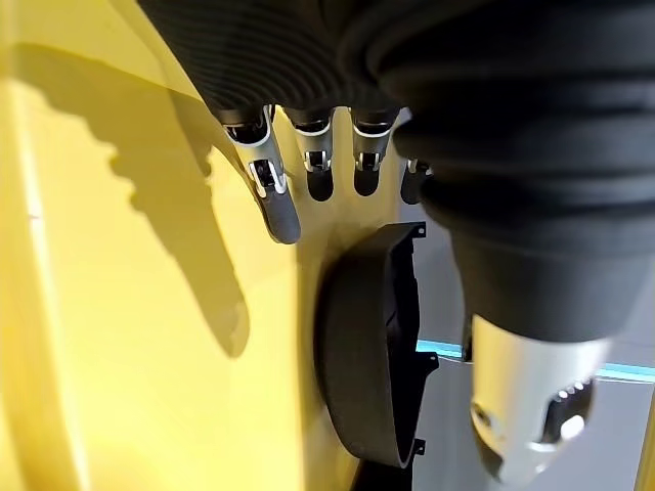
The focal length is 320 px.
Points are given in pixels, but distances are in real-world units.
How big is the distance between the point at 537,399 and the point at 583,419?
1.5 centimetres

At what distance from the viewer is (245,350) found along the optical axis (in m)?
0.18

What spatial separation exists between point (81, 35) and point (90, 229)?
0.178ft

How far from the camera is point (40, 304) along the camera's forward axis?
8.7 cm

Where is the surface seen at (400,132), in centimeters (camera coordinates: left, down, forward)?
(-1.3, -2.6, 6.3)

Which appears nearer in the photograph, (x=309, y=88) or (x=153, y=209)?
(x=309, y=88)

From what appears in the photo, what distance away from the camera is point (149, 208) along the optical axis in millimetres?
115

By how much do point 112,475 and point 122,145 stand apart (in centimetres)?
10.9

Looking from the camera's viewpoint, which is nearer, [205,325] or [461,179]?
[461,179]

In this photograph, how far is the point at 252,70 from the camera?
0.08m

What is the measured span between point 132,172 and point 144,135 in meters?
0.01

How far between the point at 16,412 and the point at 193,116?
111 millimetres

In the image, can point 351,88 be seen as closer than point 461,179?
No

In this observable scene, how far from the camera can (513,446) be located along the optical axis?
76 mm

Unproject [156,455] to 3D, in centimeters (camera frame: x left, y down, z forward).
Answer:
(6.9, 7.4, 12.4)

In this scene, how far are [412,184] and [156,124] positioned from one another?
114mm

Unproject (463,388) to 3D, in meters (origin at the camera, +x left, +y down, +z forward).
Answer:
(-0.289, 0.280, 0.722)

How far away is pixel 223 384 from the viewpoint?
0.16m

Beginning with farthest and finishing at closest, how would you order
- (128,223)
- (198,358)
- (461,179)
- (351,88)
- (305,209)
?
(305,209), (198,358), (128,223), (351,88), (461,179)

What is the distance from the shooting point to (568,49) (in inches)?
1.55

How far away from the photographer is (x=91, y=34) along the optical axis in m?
0.09

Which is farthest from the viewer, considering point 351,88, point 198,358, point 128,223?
point 198,358

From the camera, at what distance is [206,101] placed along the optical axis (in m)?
0.10
